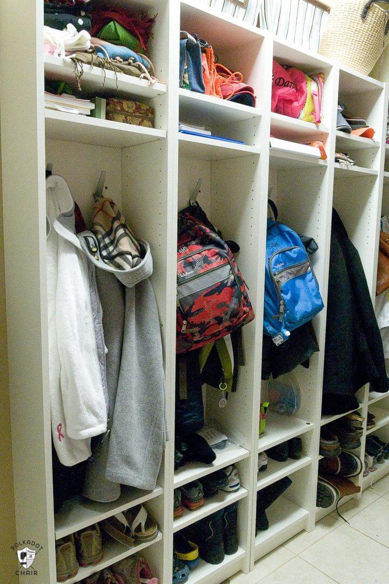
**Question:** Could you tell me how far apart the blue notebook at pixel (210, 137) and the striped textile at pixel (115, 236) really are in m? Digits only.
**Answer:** 0.46

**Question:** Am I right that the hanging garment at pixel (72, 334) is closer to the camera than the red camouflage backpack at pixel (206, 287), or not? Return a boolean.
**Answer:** True

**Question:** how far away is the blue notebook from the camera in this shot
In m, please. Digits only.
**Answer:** 1.84

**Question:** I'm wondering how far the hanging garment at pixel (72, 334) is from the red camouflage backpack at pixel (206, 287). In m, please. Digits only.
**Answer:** 0.48

